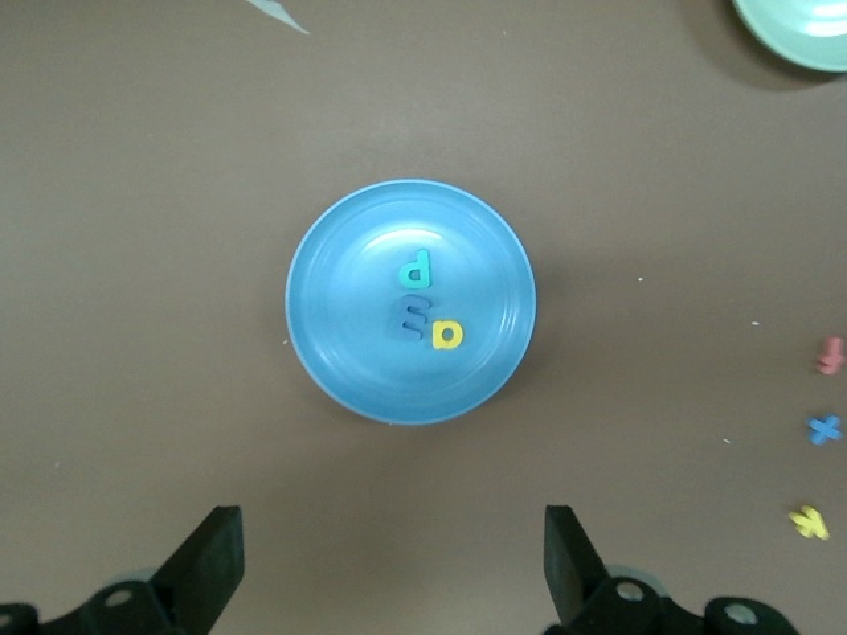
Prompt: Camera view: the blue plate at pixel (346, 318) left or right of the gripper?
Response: Left

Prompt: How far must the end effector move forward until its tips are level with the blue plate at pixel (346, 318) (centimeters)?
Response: 26.5cm

